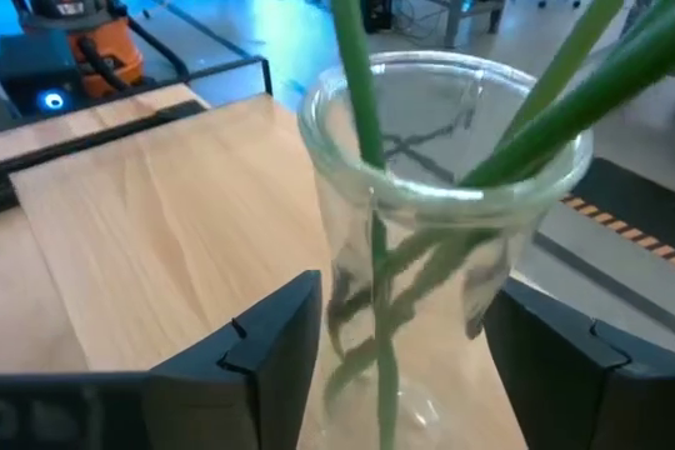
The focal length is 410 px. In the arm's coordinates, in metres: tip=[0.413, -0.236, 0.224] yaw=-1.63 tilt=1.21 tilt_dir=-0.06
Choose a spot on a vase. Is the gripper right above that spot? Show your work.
Vase: at (450, 413)
Spot straight below the gripper: (398, 424)
Gap right in the picture ~ 0.022 m
Gap up in the picture ~ 0.005 m
Picture right, in the arm's axes = (cos(yaw), sin(yaw)) = (cos(-1.63), sin(-1.63)) = (-0.059, -0.998)
Picture up, in the arm's axes = (-sin(yaw), cos(yaw)) = (0.998, -0.059)
Move = gap right * picture right + gap up * picture up = 0.022 * (-0.059, -0.998) + 0.005 * (0.998, -0.059) = (0.004, -0.022) m
New position = tip + move = (0.413, -0.236) + (0.004, -0.022) = (0.417, -0.258) m
Length of the move = sqrt(0.004**2 + (-0.022)**2) = 0.022 m
Lined up (within 0.02 m)? 0.022 >= 0.02, so no
